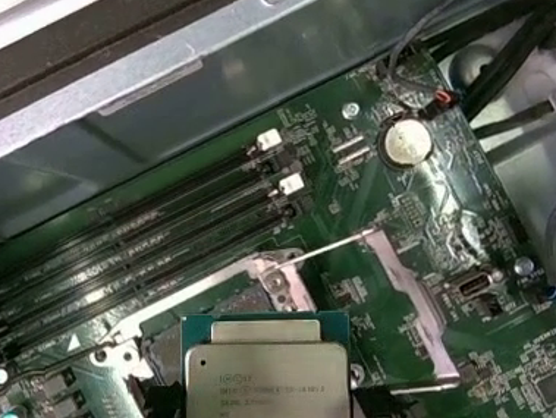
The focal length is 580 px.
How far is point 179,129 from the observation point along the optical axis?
0.692ft

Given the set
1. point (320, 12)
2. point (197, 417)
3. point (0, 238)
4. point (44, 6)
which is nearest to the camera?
point (320, 12)

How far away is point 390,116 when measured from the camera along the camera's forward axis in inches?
10.09

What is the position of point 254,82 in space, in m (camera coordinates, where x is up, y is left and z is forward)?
(0.043, 0.008, 0.195)

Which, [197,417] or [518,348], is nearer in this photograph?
[197,417]

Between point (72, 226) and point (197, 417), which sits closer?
point (197, 417)

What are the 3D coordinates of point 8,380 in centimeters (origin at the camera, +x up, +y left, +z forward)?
(-7.5, 11.7, 24.6)

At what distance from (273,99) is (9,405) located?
0.574ft

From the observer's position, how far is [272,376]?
150 millimetres

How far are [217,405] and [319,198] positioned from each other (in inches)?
4.96

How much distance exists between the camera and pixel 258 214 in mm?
253

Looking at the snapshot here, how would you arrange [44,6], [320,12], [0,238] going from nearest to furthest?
[320,12], [0,238], [44,6]

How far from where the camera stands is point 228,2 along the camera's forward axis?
4.24 inches

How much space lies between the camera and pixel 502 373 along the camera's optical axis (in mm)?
260

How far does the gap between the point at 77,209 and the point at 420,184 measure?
15.1cm

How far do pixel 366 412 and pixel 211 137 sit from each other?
0.490ft

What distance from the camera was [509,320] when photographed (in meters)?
0.261

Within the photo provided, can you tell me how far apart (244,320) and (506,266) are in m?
0.152

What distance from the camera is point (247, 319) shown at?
0.511 ft

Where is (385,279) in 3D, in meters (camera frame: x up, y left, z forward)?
(-0.030, -0.046, 0.258)

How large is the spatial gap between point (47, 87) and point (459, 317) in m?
0.208

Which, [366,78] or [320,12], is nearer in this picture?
[320,12]

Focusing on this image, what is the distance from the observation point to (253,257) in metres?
0.253
